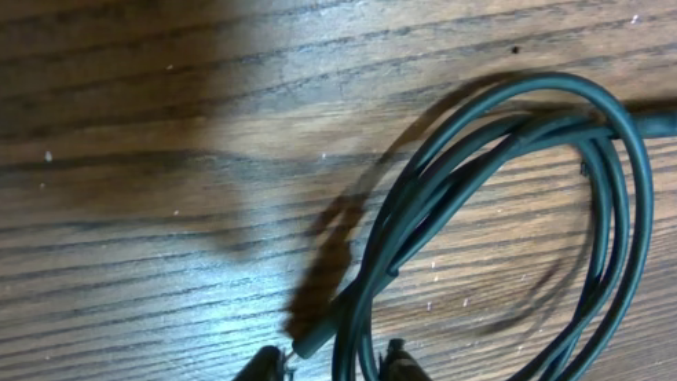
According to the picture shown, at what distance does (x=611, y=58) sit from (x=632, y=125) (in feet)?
0.060

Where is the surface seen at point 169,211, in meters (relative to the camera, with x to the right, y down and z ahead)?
(-0.037, 0.005, 0.098)

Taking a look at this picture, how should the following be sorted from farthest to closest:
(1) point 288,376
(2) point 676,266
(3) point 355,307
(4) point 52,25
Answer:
(2) point 676,266 → (1) point 288,376 → (3) point 355,307 → (4) point 52,25

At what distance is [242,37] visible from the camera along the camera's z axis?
0.286ft

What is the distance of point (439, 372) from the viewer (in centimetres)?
15.0

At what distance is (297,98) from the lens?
0.312 feet

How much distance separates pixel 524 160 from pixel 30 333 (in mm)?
129

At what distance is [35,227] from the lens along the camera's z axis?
9.1 centimetres

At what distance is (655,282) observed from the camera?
0.537ft

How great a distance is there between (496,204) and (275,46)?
0.073m

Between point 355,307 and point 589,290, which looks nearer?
point 355,307

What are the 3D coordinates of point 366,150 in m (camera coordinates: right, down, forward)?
(0.007, -0.009, 0.105)

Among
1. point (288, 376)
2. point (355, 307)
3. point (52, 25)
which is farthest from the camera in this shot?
point (288, 376)

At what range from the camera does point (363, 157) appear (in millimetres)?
106

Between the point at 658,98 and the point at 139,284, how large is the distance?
0.475 ft

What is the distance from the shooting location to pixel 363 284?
0.326 feet

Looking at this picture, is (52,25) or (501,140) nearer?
(52,25)

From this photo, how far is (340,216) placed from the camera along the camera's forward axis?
0.364 ft

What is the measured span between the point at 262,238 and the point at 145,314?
34mm

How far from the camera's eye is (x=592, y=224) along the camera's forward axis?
0.457ft

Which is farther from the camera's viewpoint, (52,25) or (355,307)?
(355,307)

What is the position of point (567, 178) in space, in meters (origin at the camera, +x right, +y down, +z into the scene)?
(0.066, -0.003, 0.128)

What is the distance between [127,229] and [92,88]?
30 millimetres
